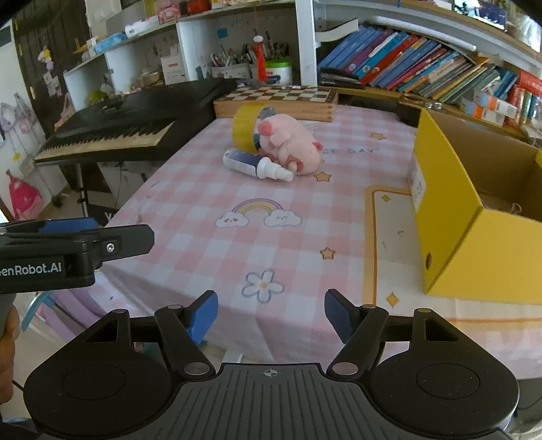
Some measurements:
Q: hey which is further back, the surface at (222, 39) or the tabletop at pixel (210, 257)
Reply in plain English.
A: Farther: the surface at (222, 39)
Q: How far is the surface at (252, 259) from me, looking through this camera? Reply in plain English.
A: Depth: 269 mm.
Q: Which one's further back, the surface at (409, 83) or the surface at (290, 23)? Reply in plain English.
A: I'd go with the surface at (290, 23).
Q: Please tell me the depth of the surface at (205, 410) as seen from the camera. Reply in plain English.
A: 42 mm or so.
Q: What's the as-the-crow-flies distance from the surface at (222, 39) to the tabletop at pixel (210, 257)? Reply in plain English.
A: Just about 944 mm.
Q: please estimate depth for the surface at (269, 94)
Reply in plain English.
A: The camera is 545 mm from the surface at (269, 94).
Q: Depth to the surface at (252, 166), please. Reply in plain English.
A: 351 mm or so.
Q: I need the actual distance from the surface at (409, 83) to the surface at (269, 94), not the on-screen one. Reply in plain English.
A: That's roughly 409 mm.
